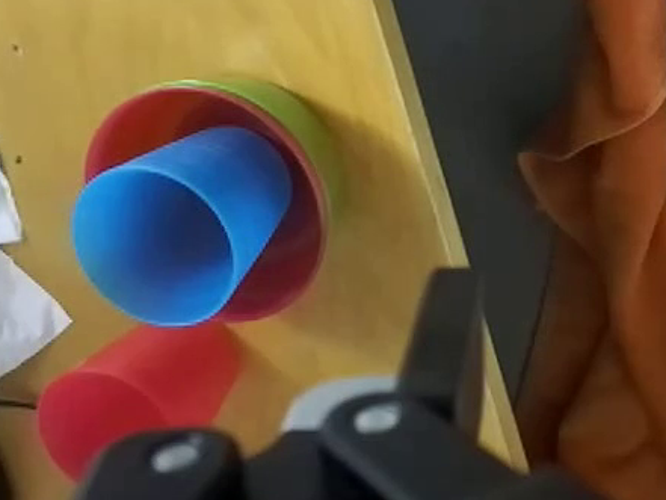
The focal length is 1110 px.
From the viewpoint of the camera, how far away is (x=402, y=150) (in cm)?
54.4

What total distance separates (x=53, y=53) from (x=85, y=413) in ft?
0.59

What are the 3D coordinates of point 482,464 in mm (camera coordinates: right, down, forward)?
(14, 20, 105)

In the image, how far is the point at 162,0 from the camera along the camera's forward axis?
0.56m

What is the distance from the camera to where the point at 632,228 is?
702 millimetres

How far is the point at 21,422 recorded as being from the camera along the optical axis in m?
0.71

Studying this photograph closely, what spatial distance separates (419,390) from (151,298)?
40.8 centimetres

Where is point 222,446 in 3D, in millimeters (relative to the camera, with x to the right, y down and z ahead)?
(-10, 19, 116)

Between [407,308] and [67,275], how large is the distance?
0.637ft

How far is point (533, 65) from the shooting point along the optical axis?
2.410 ft

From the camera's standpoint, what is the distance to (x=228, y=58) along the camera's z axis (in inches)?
22.04

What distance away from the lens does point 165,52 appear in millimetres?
572

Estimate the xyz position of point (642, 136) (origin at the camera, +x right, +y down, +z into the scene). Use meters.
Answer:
(0.192, -0.071, 0.672)

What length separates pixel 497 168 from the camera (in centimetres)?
77.9

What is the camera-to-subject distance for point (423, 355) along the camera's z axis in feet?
0.43

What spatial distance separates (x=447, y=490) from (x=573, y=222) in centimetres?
66.2
